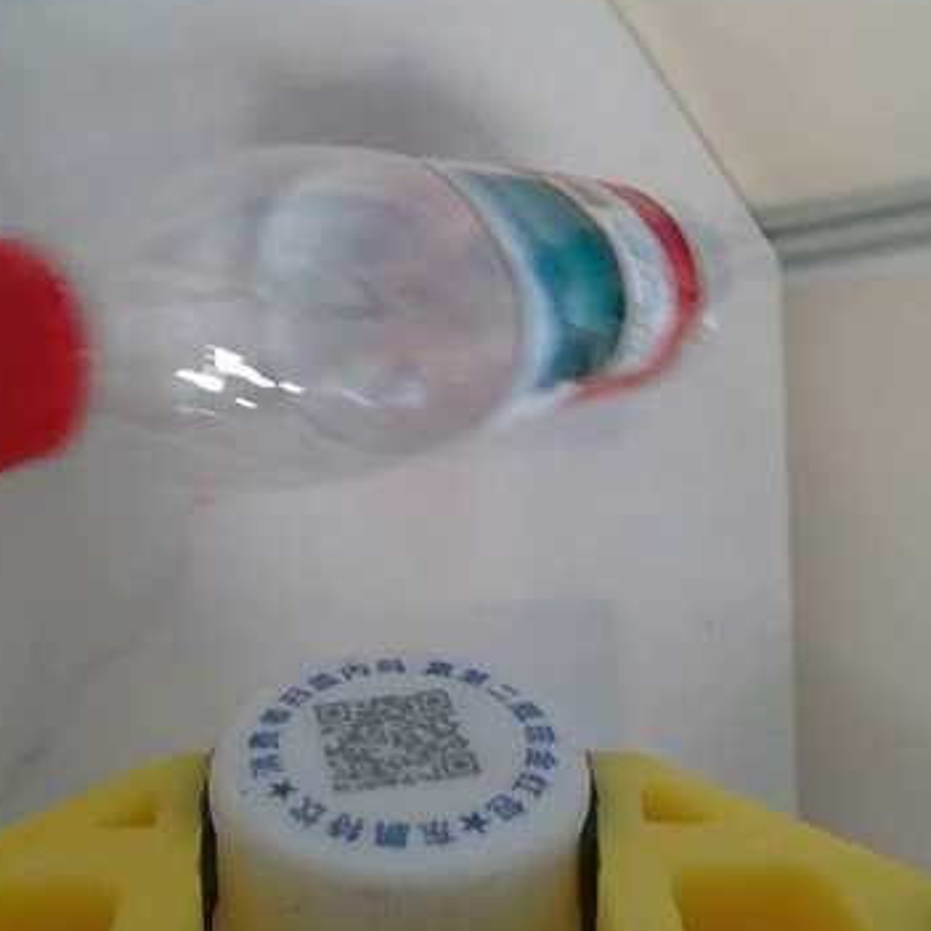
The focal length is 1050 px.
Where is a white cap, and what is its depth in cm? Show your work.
Location: (399, 802)
Edges: (218, 859), (576, 859)
Apparent size = 576 - 218 = 358 px
Real size ≈ 2.5 cm
Depth = focal length × real size / apparent size = 1050 × 2.5 / 358 = 7.3 cm
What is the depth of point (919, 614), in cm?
59.8
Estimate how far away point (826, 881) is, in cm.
6.8
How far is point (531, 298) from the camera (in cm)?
19.2
